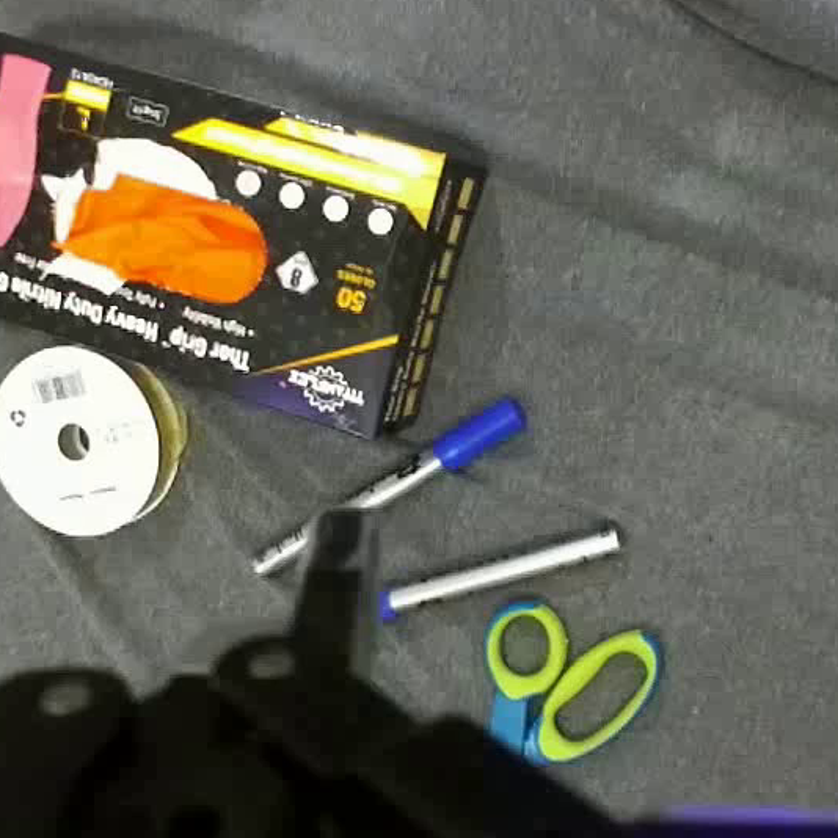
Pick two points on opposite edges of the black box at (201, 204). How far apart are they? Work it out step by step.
Actual size ~ 13.0 cm
Edges: (159, 368), (230, 96)
Size in the image = sqrt((230 - 159)**2 + (368 - 96)**2) = 281 px
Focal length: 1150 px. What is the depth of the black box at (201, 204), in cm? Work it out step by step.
Depth = focal length * actual size / size in the image = 1150 * 13.0 / 281 = 53.2 cm
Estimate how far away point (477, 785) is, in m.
0.090
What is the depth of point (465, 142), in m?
0.546
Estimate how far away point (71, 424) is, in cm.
60.4
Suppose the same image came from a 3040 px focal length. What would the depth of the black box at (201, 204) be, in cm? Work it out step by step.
Depth = focal length * actual size / size in the image = 3040 * 13.0 / 281 = 140.6 cm
